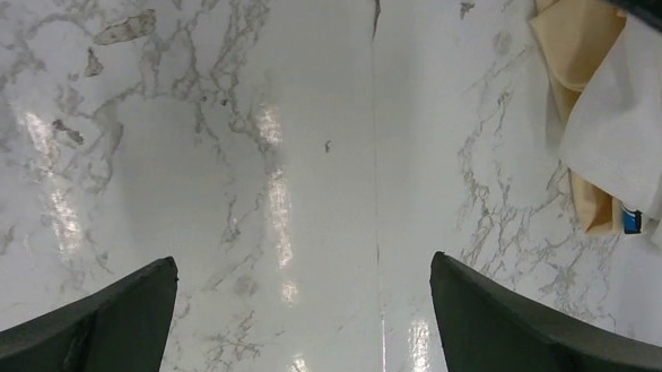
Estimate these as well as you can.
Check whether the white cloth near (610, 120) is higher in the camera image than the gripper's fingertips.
Yes.

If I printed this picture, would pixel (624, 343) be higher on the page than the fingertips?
No.

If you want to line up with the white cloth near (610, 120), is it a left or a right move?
I'm going with right.

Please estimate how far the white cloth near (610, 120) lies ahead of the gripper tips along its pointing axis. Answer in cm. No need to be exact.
11 centimetres along the approach axis.

